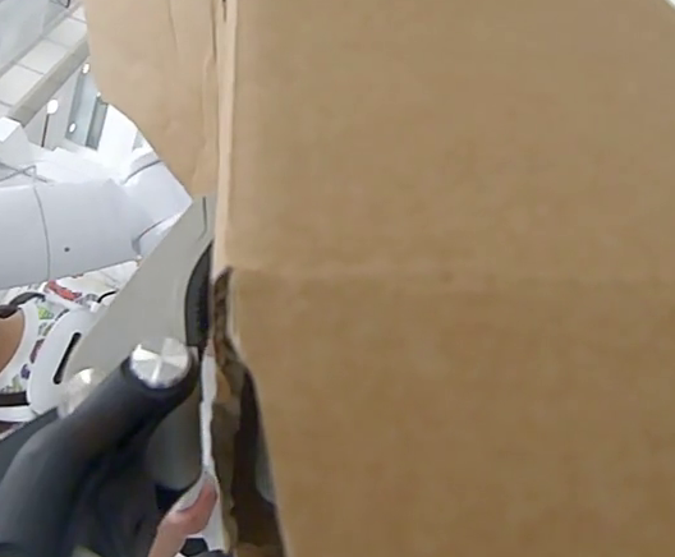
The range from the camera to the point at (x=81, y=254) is 21 inches.
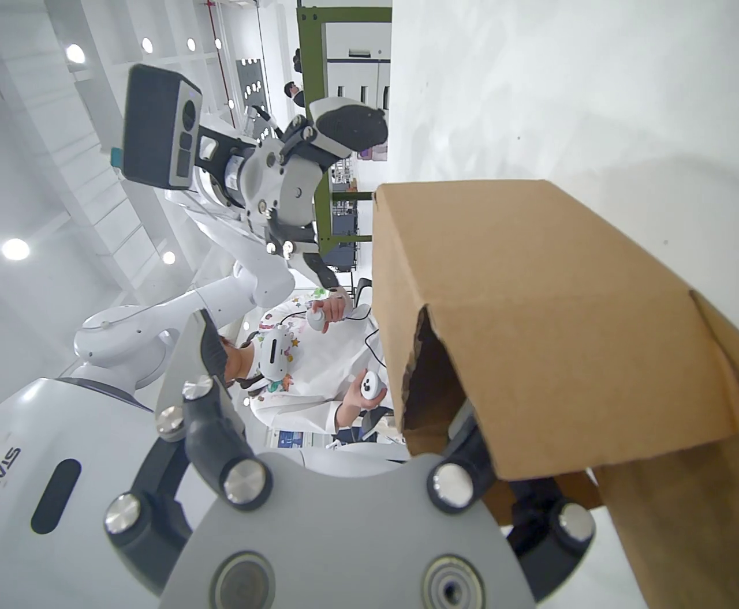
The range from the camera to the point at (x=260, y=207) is 9 inches.
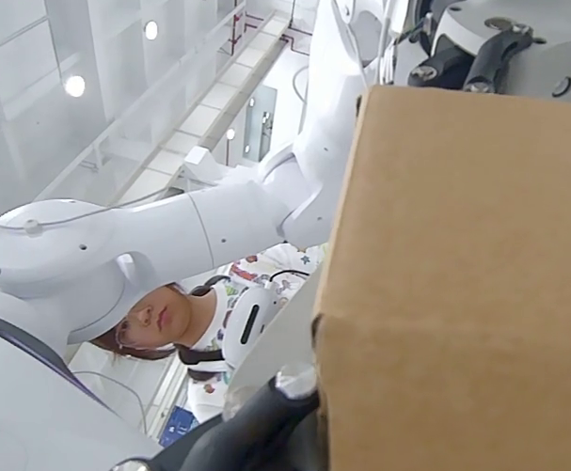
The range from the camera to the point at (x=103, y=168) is 222 inches.
